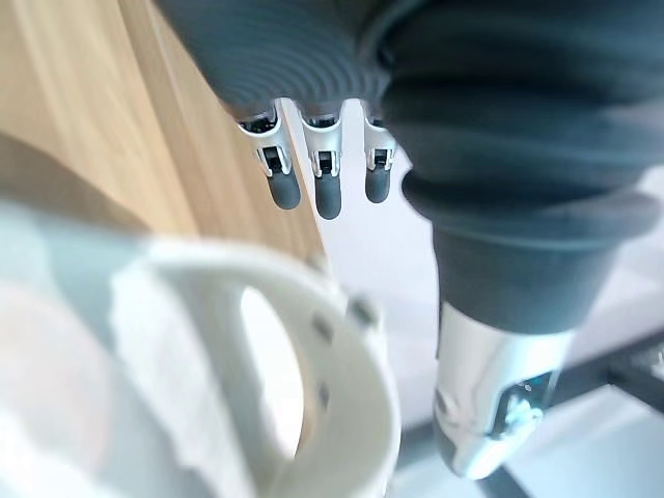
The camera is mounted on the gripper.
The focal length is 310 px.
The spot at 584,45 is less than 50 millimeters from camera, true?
Yes.
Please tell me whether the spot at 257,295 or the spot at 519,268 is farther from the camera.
spot at 257,295
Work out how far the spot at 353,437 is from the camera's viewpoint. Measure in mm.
85
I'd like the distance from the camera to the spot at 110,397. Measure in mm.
64
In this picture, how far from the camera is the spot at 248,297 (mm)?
91
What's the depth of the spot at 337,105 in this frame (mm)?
94
